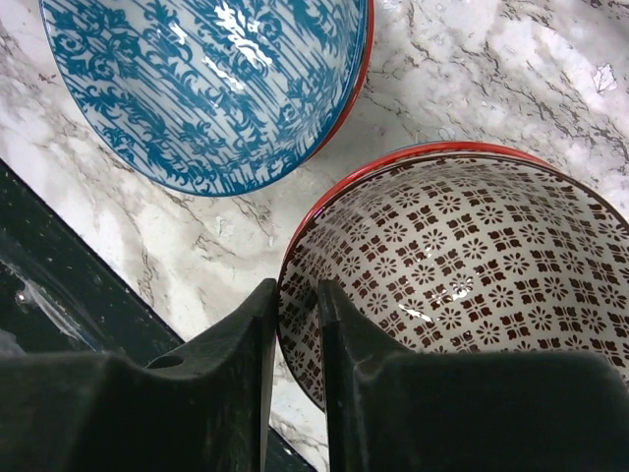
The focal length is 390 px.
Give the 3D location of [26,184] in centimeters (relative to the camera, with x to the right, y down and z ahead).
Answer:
(-21.1, -3.9, 27.8)

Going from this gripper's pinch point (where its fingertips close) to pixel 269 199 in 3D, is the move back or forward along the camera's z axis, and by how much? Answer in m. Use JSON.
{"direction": "forward", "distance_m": 0.077}

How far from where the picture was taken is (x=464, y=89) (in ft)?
0.603

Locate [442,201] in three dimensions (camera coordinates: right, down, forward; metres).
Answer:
(0.049, -0.014, 0.151)

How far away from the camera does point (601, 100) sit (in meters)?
0.170

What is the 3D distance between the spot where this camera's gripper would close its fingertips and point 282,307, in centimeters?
1.9

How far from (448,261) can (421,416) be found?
0.141m

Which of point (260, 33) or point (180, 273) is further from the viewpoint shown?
point (180, 273)

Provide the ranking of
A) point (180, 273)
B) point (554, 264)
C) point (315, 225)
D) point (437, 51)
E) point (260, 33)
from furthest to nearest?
point (180, 273) > point (437, 51) > point (260, 33) > point (554, 264) > point (315, 225)

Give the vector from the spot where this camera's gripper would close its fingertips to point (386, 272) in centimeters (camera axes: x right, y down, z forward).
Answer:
(3.8, -0.3, 2.0)

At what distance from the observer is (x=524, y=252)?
0.490 ft

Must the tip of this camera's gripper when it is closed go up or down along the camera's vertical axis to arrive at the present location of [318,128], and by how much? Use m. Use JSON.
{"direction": "up", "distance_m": 0.053}

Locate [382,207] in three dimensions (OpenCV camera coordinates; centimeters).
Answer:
(2.6, -1.2, 15.2)

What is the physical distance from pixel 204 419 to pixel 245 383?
1.8 cm

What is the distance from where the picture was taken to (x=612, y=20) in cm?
16.2

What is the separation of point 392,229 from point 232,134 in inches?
3.19

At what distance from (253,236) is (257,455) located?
0.526ft

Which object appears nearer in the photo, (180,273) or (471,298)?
(471,298)

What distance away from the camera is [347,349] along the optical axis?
0.080 m

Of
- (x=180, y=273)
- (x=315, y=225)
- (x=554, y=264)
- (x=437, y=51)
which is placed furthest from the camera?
(x=180, y=273)

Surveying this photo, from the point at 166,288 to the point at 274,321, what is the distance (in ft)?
0.552

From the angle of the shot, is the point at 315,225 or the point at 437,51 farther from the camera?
the point at 437,51

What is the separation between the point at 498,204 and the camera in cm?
14.3

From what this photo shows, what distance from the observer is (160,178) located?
149mm

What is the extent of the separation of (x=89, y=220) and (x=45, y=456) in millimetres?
277

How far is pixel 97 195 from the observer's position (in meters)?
0.260

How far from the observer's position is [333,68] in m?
0.141
